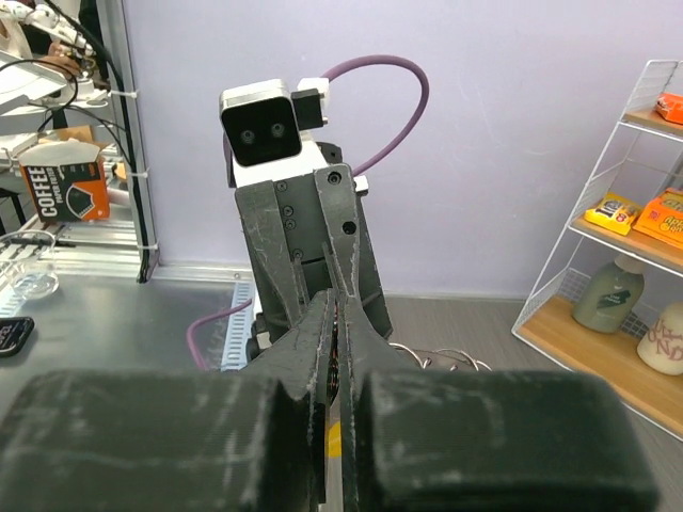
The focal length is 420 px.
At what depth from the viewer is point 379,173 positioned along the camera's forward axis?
0.760 meters

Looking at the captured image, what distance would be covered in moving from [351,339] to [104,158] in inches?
39.66

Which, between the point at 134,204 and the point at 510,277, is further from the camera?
the point at 510,277

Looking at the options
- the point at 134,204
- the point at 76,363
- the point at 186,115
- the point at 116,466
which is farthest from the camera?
the point at 134,204

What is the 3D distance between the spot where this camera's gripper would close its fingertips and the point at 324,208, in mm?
88

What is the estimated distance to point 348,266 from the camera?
205 millimetres

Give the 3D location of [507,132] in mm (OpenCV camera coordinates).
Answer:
(291, -217, 735)

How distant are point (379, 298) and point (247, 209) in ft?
0.293

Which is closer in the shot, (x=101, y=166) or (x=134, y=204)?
(x=134, y=204)

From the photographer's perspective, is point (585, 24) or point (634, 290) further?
point (634, 290)

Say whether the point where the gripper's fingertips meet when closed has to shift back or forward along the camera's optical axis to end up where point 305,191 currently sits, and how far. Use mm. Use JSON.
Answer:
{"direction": "forward", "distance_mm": 91}

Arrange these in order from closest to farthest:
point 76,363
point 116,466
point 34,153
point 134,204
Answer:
point 116,466 < point 76,363 < point 134,204 < point 34,153

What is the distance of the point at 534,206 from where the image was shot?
828 mm

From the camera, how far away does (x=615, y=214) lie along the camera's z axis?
0.641 metres

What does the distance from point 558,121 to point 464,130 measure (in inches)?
6.62

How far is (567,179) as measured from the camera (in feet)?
2.619

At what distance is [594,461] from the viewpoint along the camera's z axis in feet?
0.099

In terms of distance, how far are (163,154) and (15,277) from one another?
347mm

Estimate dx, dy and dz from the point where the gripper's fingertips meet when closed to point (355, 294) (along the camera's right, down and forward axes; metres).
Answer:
(0.009, 0.000, 0.044)

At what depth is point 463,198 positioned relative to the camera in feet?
2.644

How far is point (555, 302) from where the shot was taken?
2.820 ft

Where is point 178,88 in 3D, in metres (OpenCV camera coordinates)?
(-0.256, -0.261, 0.647)

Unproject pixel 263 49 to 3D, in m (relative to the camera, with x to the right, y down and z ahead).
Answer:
(-0.121, -0.311, 0.626)

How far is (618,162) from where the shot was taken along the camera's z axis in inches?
28.09

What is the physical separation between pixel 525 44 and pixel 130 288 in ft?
2.579

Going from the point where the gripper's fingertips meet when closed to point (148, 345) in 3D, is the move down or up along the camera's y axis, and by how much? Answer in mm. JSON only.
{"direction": "down", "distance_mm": 122}

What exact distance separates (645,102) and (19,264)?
3.517 feet
